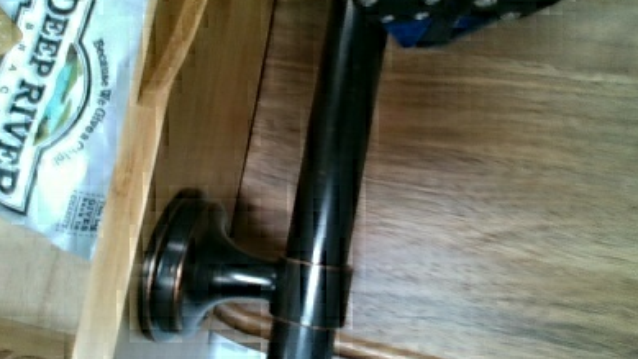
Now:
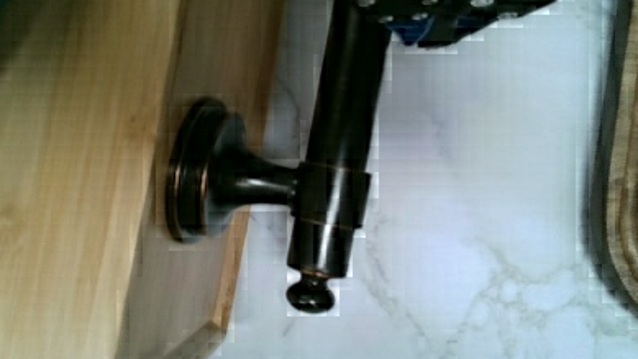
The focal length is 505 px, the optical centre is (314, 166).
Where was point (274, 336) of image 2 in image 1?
out of view
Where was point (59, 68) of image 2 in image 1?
out of view
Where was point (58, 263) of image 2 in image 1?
out of view
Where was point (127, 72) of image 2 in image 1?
out of view
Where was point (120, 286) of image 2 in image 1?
out of view
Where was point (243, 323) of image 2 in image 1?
out of view
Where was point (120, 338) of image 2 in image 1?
out of view
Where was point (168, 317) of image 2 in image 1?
out of view
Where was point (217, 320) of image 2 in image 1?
out of view
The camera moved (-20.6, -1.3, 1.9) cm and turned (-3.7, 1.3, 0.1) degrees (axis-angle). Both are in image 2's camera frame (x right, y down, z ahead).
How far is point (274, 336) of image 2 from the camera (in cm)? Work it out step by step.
Match in image 1: out of view, so can't triangulate
Estimated depth ≈ 25.3 cm
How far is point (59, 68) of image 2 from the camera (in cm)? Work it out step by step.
Match in image 1: out of view, so can't triangulate
Estimated depth ≈ 13.1 cm
